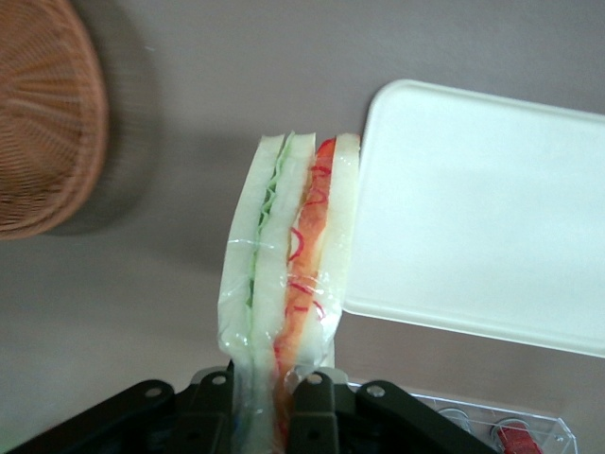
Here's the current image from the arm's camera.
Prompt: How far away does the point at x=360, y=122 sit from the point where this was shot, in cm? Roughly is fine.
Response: 37 cm

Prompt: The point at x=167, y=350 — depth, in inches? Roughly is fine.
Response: 19 in

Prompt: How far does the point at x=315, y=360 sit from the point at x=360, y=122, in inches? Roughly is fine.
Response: 12 in

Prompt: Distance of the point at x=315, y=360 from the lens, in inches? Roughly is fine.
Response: 5 in

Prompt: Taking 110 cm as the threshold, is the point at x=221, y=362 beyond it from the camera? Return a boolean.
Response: false

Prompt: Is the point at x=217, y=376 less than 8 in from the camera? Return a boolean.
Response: true

